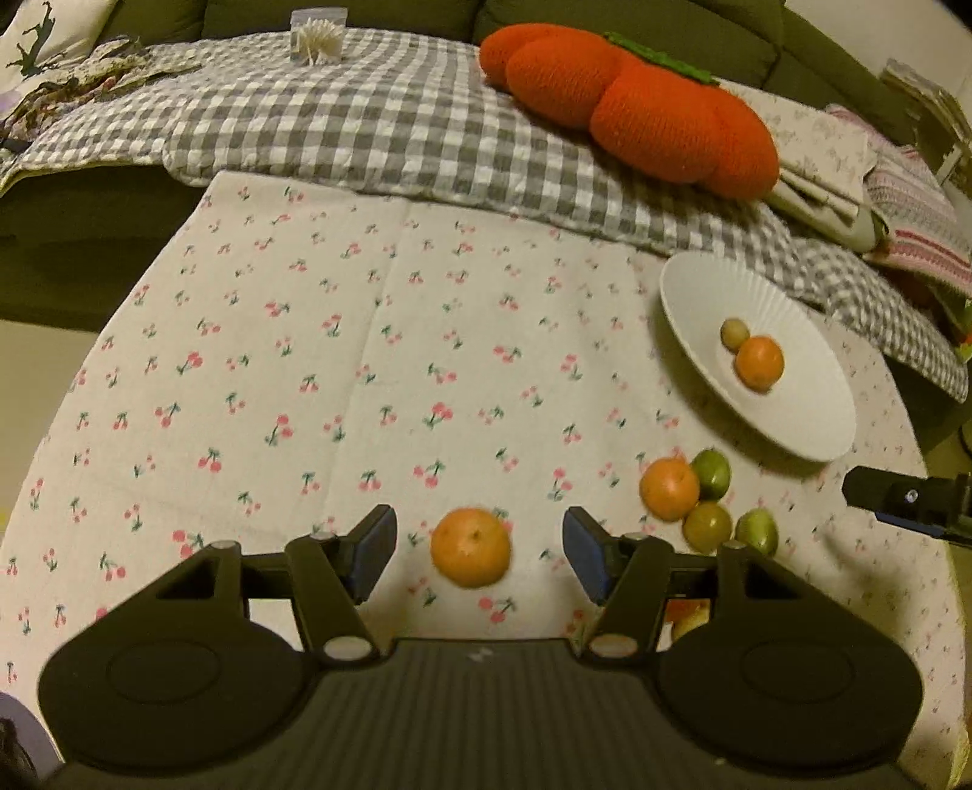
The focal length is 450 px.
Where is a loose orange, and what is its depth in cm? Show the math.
Pixel: (471, 547)
Opposite edges: (429, 547), (511, 547)
Apparent size = 511 − 429 = 82 px
True size ≈ 3.6 cm
Depth = focal length × true size ÷ apparent size = 450 × 3.6 ÷ 82 = 19.8 cm
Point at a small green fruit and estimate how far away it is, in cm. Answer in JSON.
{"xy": [734, 333], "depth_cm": 32.6}
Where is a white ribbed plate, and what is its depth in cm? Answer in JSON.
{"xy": [790, 419], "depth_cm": 29.9}
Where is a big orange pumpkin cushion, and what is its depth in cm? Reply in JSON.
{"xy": [638, 103], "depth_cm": 31.1}
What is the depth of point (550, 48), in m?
0.320
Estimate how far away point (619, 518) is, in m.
0.234
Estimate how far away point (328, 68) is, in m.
0.384
